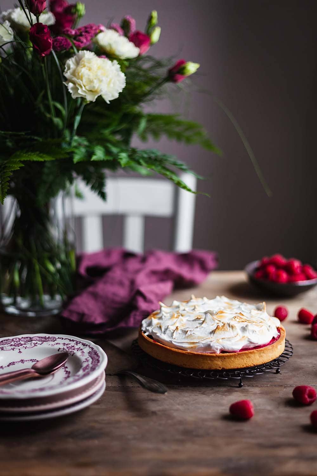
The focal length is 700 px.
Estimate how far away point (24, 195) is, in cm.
124.8
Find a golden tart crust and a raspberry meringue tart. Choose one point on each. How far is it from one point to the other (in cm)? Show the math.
Golden tart crust: at (210, 357), depth ≈ 97.7 cm
Raspberry meringue tart: at (212, 334), depth ≈ 100.2 cm
Offset across the image ≈ 2.8 cm
Depth offset = 100.2 − 97.7 = 2.5 cm
Distance = √(offset across the image² + depth offset²) = √(2.8² + 2.5²) = 3.8 cm
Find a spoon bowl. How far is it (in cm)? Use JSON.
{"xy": [50, 363], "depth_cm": 95.2}
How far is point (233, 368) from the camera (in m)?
0.984
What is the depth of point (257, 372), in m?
1.026
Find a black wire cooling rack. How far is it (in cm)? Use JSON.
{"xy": [215, 373], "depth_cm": 100.5}
